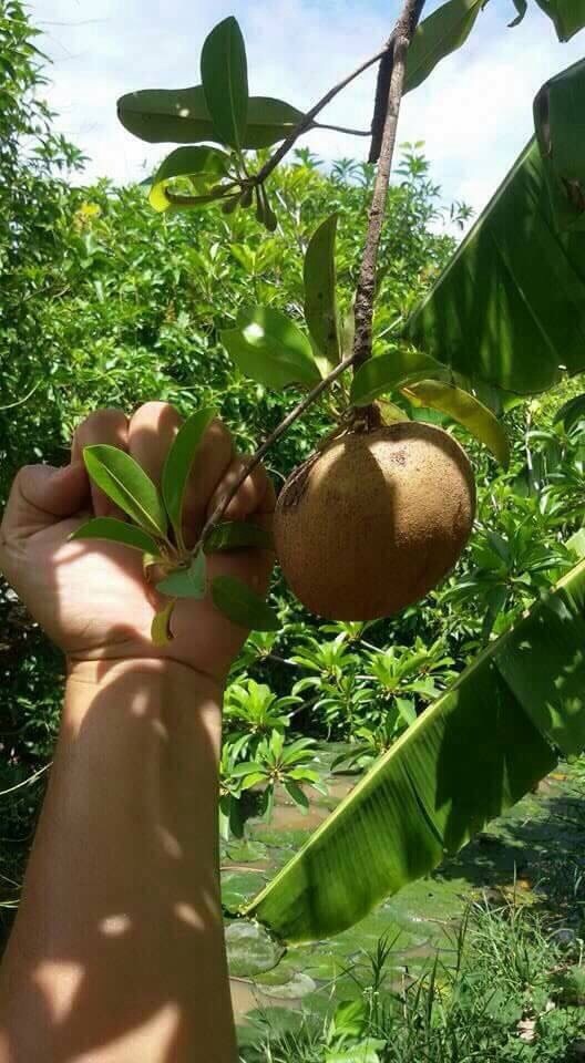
Operator: So how long's the fruit stem at pixel (269, 444)? Give it in mm.
Robot: 91 millimeters
Operator: I want to know how far the fruit stem at pixel (269, 444) is from the camera. Give it in mm.
Robot: 551 millimeters
Operator: need width of the green leaf at pixel (197, 119)
Give it in mm.
Robot: 25 millimeters
Operator: is the brown sapodilla fruit over 150 millimeters wide
Reply YES or NO.
Robot: NO
Operator: If you measured from the camera, would the brown sapodilla fruit or the green leaf at pixel (197, 119) be closer?
Robot: the brown sapodilla fruit
